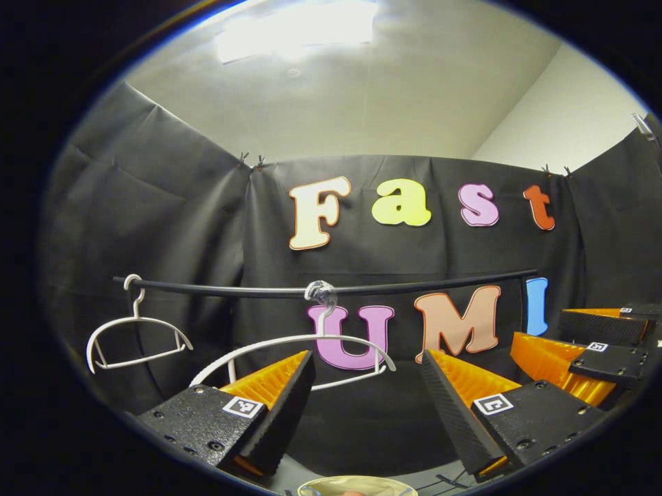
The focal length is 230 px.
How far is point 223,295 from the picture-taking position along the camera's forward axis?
0.978ft

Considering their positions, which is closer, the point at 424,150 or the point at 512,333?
the point at 512,333

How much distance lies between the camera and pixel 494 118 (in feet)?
4.42

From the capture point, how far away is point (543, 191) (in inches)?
26.05

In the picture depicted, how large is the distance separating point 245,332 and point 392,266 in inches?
23.97

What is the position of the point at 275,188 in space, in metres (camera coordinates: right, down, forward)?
(-0.263, -0.308, 0.966)

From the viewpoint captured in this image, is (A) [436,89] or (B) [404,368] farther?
(A) [436,89]

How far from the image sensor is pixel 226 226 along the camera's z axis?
878 millimetres

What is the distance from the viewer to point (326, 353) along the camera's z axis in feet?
2.21

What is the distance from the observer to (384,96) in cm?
139.8

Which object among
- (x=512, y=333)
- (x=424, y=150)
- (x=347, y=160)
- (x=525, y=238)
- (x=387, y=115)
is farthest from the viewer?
(x=424, y=150)

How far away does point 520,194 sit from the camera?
69.9cm

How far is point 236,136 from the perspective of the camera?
178.5 centimetres

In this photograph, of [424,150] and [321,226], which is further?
[424,150]

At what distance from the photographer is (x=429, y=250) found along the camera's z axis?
700 millimetres

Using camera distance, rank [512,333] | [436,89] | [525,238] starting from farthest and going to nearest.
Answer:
[436,89]
[525,238]
[512,333]

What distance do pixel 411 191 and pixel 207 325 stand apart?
3.052 ft

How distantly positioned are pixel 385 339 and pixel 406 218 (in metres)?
0.49

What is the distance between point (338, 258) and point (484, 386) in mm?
714

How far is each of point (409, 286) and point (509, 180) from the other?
92.2 centimetres

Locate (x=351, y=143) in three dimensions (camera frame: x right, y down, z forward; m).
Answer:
(0.165, -1.185, 1.978)

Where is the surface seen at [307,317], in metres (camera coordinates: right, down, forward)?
(-0.089, 0.272, 0.734)

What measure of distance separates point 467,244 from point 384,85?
63.34 inches
